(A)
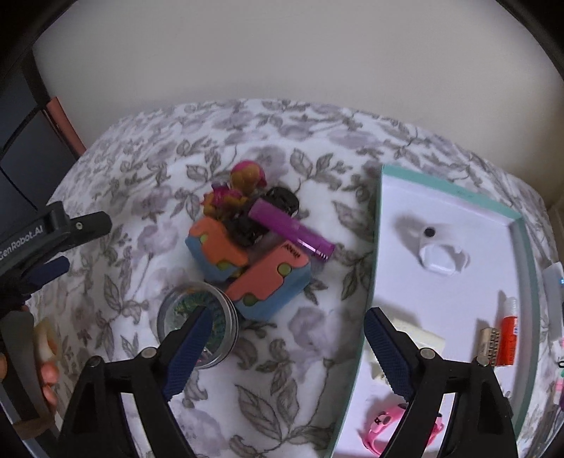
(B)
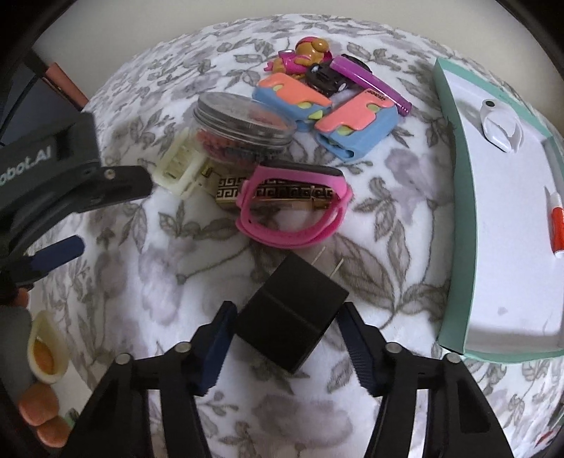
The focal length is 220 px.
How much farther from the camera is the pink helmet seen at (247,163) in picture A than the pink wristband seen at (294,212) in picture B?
7.2 cm
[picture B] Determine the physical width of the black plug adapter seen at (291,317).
About 3.9 cm
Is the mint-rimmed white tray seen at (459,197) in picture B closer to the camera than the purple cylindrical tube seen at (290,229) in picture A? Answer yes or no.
Yes
